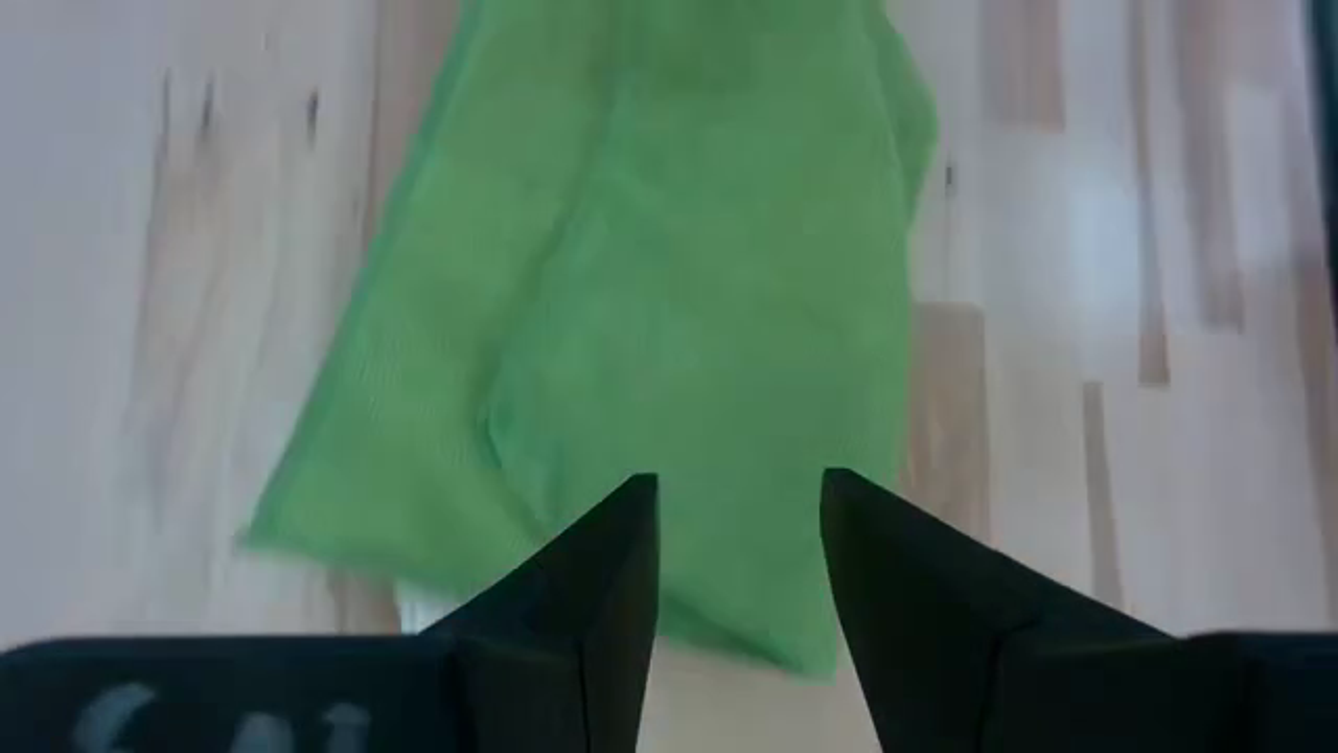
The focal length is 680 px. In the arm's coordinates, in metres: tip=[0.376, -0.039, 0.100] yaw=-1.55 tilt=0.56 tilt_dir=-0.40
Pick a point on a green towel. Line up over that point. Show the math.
Green towel: pixel (630, 312)
Spot straight below the gripper: (628, 497)
Error right in the picture: about 0.000 m
Error up in the picture: about 0.058 m
Picture right, in the arm's axes = (cos(yaw), sin(yaw)) = (cos(-1.55), sin(-1.55)) = (0.021, -1.000)
Picture up, in the arm's axes = (-sin(yaw), cos(yaw)) = (1.000, 0.021)
Move = error right * picture right + error up * picture up = 0.000 * (0.021, -1.000) + 0.058 * (1.000, 0.021) = (0.058, 0.001) m
Goal = tip + move = (0.376, -0.039) + (0.058, 0.001) = (0.434, -0.038) m
Length of the move = sqrt(0.058^2 + 0.001^2) = 0.058 m
Lined up already (within 0.02 m)? 0.058 >= 0.02, so no
